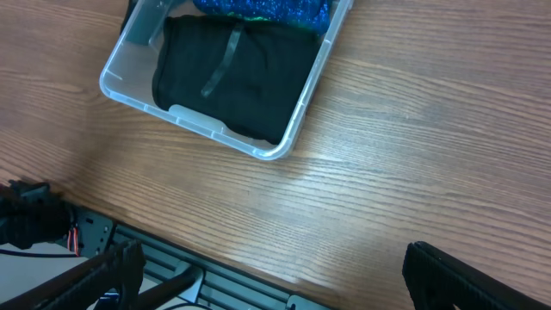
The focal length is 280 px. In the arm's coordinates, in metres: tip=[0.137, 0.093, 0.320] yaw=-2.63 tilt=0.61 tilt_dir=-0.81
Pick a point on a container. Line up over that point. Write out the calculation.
Container: pixel (296, 120)
Going straight down, the gripper lands at: (310, 212)
Gap right in the image: about -0.009 m
Gap up in the image: about 0.106 m
Image right, in the arm's axes = (cos(yaw), sin(yaw)) = (cos(-2.63), sin(-2.63)) = (-0.872, -0.490)
Image up, in the arm's axes = (-sin(yaw), cos(yaw)) = (0.490, -0.872)
Move = gap right * image right + gap up * image up = -0.009 * (-0.872, -0.490) + 0.106 * (0.490, -0.872) = (0.060, -0.088) m
Target = tip + move = (0.137, 0.093) + (0.060, -0.088) = (0.197, 0.005) m
Distance to move = sqrt(0.060^2 + (-0.088)^2) = 0.107 m
Already lined up (within 0.02 m)? 0.107 >= 0.02, so no
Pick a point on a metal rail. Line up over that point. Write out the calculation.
Metal rail: pixel (250, 284)
Going straight down, the gripper lands at: (310, 212)
Gap right in the image: about -0.087 m
Gap up in the image: about -0.104 m
Image right, in the arm's axes = (cos(yaw), sin(yaw)) = (cos(-2.63), sin(-2.63)) = (-0.872, -0.490)
Image up, in the arm's axes = (-sin(yaw), cos(yaw)) = (0.490, -0.872)
Move = gap right * image right + gap up * image up = -0.087 * (-0.872, -0.490) + (-0.104) * (0.490, -0.872) = (0.025, 0.133) m
Target = tip + move = (0.137, 0.093) + (0.025, 0.133) = (0.162, 0.226) m
Distance to move = sqrt(0.025^2 + 0.133^2) = 0.135 m
Already lined up (within 0.02 m)? 0.135 >= 0.02, so no
